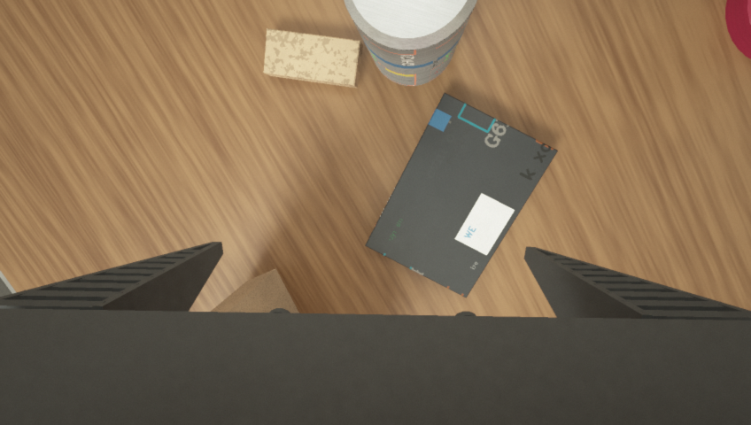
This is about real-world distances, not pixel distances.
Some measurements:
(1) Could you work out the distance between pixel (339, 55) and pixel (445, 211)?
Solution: Approx. 14.6 centimeters.
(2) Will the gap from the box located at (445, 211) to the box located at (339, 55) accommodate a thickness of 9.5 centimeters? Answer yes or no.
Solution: No.
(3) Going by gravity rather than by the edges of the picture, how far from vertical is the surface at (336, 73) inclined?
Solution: Approx. 90 degrees.
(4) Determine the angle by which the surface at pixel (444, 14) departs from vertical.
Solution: Approx. 90 degrees.
